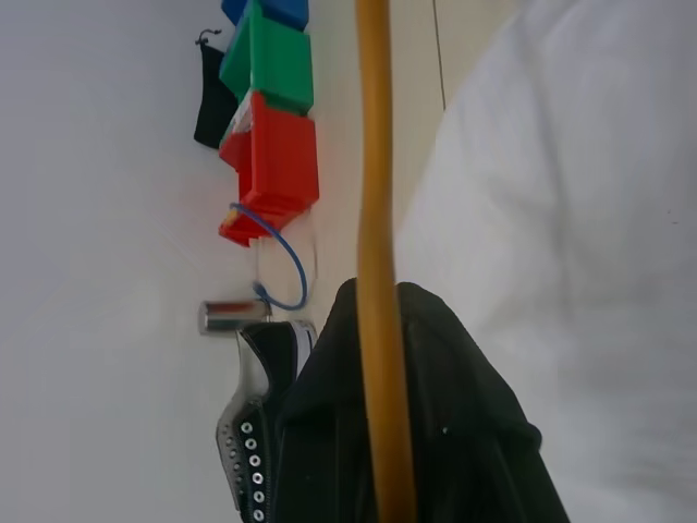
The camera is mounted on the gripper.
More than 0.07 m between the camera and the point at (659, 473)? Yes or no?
Yes.
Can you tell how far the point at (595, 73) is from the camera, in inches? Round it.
8 in.
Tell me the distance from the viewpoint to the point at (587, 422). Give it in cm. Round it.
19 cm.
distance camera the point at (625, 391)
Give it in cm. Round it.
17 cm.
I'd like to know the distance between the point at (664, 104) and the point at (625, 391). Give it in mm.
116 mm.
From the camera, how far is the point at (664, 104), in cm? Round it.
17 cm.
